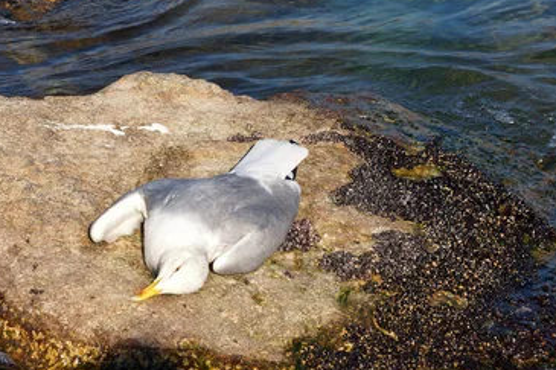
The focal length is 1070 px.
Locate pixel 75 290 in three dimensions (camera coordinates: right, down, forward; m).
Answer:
(-1.03, 0.53, 5.41)

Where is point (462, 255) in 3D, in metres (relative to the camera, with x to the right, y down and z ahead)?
(1.03, 0.39, 6.11)

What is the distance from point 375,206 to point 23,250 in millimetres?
2058

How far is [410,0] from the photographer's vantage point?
10.9 m

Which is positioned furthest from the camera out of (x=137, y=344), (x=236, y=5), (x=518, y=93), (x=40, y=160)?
(x=236, y=5)

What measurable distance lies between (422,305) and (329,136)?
166 centimetres

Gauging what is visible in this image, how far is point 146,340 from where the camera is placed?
5245mm

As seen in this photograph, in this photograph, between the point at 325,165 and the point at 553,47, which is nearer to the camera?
the point at 325,165

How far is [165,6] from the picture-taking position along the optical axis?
10.4 metres

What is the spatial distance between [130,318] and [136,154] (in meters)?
1.45

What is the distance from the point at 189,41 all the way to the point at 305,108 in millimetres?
2584

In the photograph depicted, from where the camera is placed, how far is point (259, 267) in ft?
18.7

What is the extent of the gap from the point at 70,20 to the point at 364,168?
14.2 feet

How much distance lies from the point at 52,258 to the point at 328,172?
186 cm

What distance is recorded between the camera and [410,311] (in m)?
5.66

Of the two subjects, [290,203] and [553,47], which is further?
[553,47]

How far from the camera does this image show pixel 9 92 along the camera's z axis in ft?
28.5

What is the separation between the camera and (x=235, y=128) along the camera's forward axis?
696 cm

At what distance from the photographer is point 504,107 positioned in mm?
8581

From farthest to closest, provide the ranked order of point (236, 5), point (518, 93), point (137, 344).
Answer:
1. point (236, 5)
2. point (518, 93)
3. point (137, 344)

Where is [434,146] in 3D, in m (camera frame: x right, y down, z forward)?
(1.05, -0.26, 7.27)

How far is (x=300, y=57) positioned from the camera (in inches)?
374

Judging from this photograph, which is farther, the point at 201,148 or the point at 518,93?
the point at 518,93
